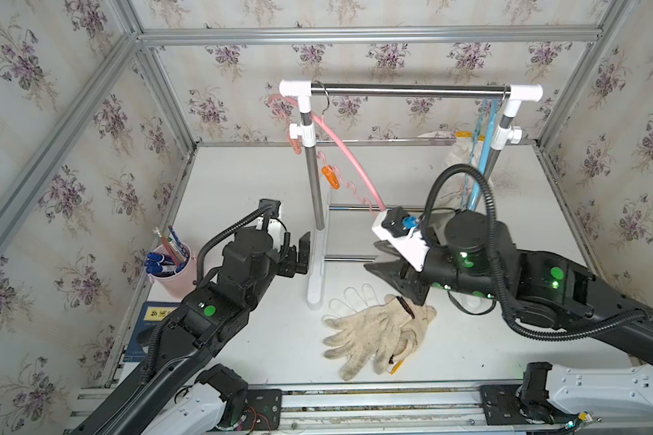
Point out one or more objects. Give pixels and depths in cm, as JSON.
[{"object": "aluminium base rail", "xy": [412, 409], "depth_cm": 76.3}]
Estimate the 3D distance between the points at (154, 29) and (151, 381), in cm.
84.5
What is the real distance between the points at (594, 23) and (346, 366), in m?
1.048
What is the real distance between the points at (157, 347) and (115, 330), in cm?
53.8
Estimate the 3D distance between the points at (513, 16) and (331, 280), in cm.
82.7
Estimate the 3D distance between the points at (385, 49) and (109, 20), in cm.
68.4
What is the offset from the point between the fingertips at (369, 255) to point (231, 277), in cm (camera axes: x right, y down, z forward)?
-20.2, 2.0, -6.1
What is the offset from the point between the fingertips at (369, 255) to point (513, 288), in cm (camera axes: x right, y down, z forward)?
16.9, 0.9, -14.7
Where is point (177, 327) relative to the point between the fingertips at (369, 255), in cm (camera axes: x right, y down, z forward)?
-26.1, 7.5, -10.2
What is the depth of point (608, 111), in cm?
100.2
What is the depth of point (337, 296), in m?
0.905
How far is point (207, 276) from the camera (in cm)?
56.4
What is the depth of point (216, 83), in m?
1.108
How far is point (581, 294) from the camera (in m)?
0.427
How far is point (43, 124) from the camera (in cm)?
70.8
